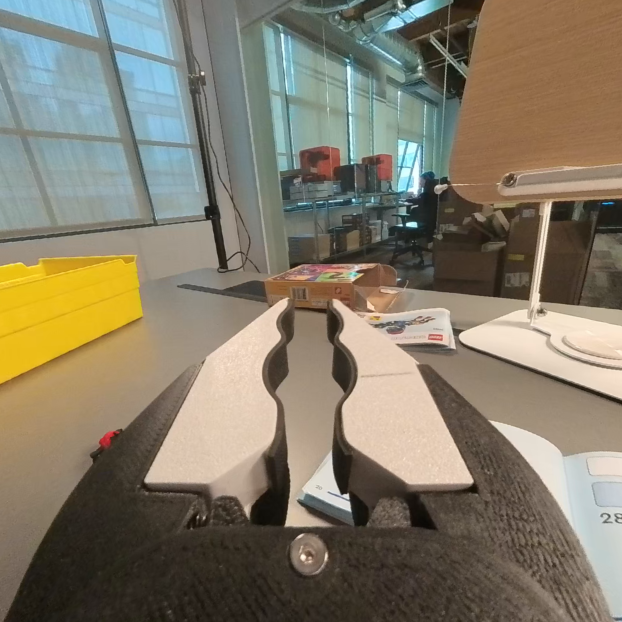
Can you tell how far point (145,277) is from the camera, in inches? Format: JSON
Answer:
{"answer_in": 118.2}
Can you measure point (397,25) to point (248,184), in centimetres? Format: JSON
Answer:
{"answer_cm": 263.7}
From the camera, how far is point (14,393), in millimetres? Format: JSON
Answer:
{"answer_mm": 335}
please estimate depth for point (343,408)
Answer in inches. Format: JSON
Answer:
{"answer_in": 3.1}
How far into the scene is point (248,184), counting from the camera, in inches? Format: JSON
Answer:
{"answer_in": 138.9}
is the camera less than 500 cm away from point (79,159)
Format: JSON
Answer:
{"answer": true}
